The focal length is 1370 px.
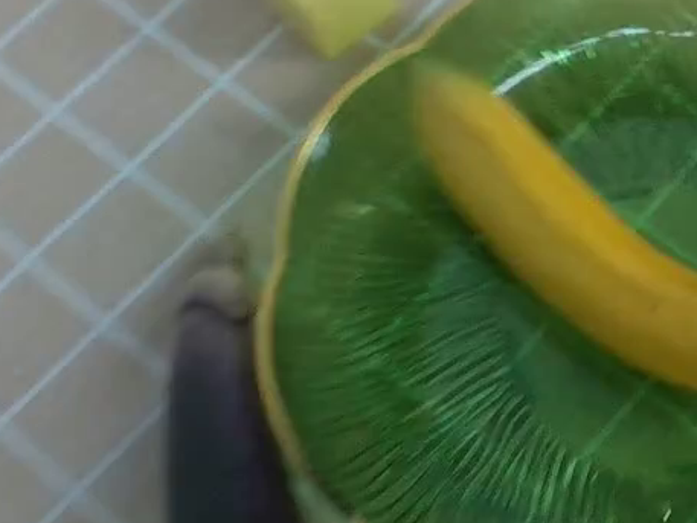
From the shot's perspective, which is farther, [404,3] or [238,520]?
[404,3]

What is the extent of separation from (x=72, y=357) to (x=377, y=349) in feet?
0.34

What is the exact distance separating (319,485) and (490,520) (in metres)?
0.06

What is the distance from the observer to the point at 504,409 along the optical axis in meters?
0.44

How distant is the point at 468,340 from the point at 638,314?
0.219 feet

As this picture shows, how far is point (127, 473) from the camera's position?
454 mm

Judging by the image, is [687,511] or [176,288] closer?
[687,511]

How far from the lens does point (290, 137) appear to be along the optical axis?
0.49 m

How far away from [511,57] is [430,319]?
0.299 ft

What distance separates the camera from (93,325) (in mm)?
478

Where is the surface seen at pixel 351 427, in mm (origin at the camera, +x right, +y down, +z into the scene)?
(1, 50, 421)

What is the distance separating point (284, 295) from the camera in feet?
1.41

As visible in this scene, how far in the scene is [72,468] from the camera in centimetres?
45.8

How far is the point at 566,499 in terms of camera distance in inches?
16.51

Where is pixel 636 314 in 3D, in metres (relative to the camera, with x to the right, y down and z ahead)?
(0.085, 0.016, 0.400)

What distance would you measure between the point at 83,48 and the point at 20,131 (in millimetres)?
39

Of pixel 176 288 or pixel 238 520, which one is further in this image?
pixel 176 288

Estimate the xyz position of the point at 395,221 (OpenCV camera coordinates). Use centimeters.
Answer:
(1.5, -1.3, 45.0)

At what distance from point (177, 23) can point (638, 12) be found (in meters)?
0.17

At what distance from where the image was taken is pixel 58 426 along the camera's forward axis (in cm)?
46.5

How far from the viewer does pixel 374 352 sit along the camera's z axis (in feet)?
1.45
